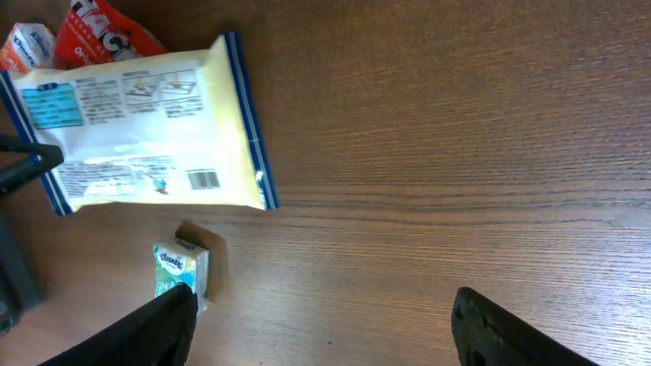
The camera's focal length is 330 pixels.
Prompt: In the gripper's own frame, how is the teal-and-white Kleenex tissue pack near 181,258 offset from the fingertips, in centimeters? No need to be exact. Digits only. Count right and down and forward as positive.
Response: [-14, 13, 19]

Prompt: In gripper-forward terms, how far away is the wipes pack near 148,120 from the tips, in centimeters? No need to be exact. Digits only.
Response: 18

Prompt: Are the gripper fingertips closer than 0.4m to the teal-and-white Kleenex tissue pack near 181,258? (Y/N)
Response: Y

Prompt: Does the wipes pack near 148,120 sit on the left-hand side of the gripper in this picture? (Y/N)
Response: Y

